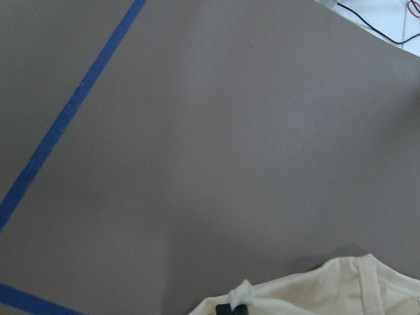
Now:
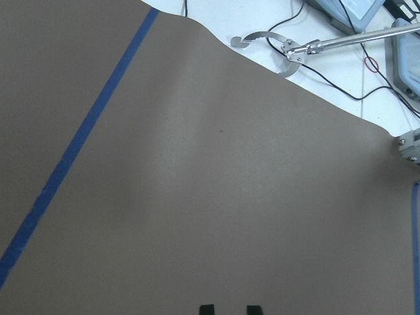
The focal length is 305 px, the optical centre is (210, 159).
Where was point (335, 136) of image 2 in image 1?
[369, 62]
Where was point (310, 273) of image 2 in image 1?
[336, 186]
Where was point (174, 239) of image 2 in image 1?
[202, 139]
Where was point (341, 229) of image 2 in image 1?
[370, 150]
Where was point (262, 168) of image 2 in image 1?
[291, 85]
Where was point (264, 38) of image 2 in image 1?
out of view
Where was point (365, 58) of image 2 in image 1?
[409, 2]
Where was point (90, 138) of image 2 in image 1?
[124, 41]
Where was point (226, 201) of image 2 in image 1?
[254, 111]
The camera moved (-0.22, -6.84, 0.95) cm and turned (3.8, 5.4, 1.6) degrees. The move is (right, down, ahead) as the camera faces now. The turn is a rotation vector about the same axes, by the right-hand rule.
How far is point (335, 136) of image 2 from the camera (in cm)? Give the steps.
Match in image 1: (369, 62)
Lens distortion: small
Without the rotation = (369, 62) rotated by (-3.8, -5.4, -1.6) degrees = (329, 84)
Shift in y = 84 − 136 = -52 px
Pixels from centre = 84 − 159 = -75 px
Depth = (focal length × move down − pixels from centre × move ahead) / shift = (305 × (-6.84) − (-75) × 0.95) / (-52) = (-2086.2 − (-71.25)) / (-52) = -2014.95 / (-52) = 38.7 cm
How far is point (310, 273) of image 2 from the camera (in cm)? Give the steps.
Match in image 1: (336, 186)
Lens distortion: small
Without the rotation = (336, 186) rotated by (-3.8, -5.4, -1.6) degrees = (305, 202)
Shift in y = 202 − 273 = -71 px
Pixels from centre = 202 − 159 = 43 px
Depth = (focal length × move down − pixels from centre × move ahead) / shift = (305 × (-6.84) − 43 × 0.95) / (-71) = (-2086.2 − 40.85) / (-71) = -2127.05 / (-71) = 30.0 cm
